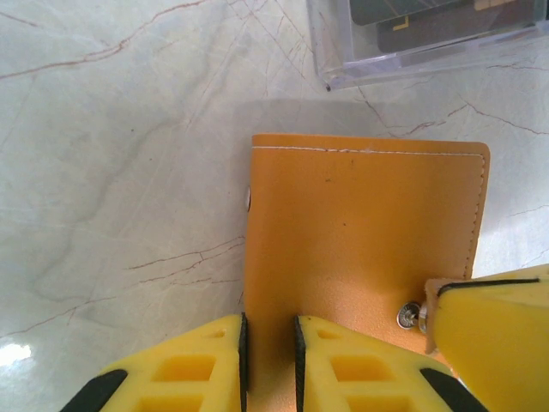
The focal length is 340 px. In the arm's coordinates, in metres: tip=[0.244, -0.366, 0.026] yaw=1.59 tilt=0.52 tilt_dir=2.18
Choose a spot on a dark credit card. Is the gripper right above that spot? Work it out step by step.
Dark credit card: at (464, 19)
Where the gripper would land: (272, 334)
Gap right in the picture ≈ 0.052 m
Gap up in the picture ≈ 0.085 m
Picture right, in the arm's axes = (cos(yaw), sin(yaw)) = (cos(1.59), sin(1.59)) = (-0.019, 1.000)
Picture up, in the arm's axes = (-sin(yaw), cos(yaw)) = (-1.000, -0.019)
Move = gap right · picture right + gap up · picture up = 0.052 · (-0.019, 1.000) + 0.085 · (-1.000, -0.019) = (-0.086, 0.050) m
Target = tip + move = (0.244, -0.366) + (-0.086, 0.050) = (0.158, -0.316) m
Length of the move = √((-0.086)² + 0.050²) = 0.099 m
Lined up (within 0.02 m)? 0.099 ≥ 0.02, so no
